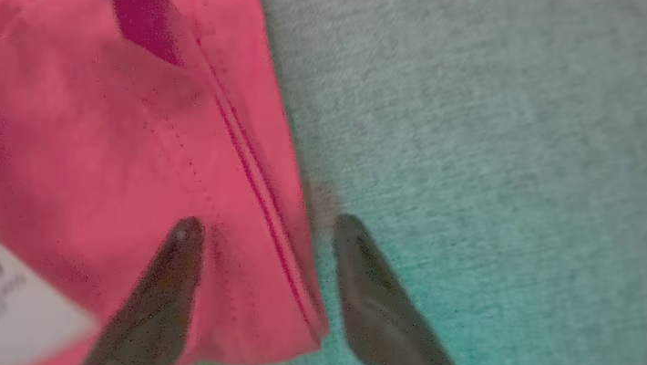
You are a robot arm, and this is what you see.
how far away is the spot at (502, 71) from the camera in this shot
approximately 4.2 in
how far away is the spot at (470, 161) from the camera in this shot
approximately 4.2 in
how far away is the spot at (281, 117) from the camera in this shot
approximately 4.3 in
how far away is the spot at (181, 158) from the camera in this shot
approximately 4.3 in
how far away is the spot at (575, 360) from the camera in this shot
approximately 4.1 in
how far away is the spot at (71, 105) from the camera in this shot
approximately 4.1 in
